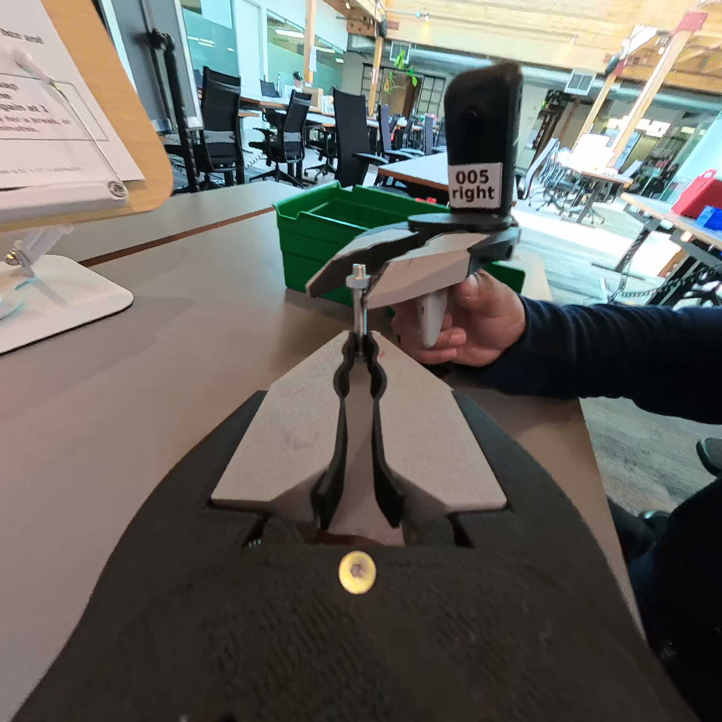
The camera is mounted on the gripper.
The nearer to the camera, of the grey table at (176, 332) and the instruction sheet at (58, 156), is the instruction sheet.
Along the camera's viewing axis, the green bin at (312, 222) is 0.33 m out.
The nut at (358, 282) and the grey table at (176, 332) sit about 0.25 m from each other.
